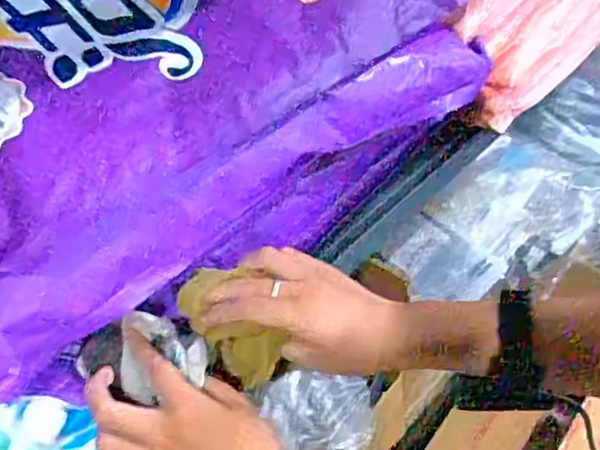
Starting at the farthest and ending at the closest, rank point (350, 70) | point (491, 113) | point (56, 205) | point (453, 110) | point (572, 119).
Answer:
point (572, 119), point (491, 113), point (453, 110), point (350, 70), point (56, 205)

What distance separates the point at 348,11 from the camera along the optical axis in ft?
1.716

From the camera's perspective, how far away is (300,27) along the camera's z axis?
502 mm

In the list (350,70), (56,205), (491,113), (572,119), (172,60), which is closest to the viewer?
(56,205)

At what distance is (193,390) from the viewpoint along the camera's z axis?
1.436 feet

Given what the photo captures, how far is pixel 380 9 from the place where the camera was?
534 millimetres

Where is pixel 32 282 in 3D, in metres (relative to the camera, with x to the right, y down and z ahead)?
(-0.151, 0.033, 0.404)

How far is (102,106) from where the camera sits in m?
0.434

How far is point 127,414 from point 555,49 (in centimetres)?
55.2

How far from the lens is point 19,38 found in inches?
17.48

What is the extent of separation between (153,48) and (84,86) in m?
0.054

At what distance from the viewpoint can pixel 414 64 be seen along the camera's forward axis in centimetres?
53.9

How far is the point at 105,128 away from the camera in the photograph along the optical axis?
42.7 centimetres

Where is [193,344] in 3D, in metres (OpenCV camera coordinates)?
(-0.069, 0.079, 0.456)

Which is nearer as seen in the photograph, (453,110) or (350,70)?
(350,70)

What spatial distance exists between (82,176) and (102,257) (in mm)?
51

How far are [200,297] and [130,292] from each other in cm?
4.6

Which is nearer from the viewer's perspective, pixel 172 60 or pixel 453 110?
pixel 172 60

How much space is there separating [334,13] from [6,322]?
1.014 feet

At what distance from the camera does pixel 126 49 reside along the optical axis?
1.513 feet

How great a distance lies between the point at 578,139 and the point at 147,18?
2.423ft

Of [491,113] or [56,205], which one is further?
[491,113]

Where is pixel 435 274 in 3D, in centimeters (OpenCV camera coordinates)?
(16.8, 6.1, 81.9)
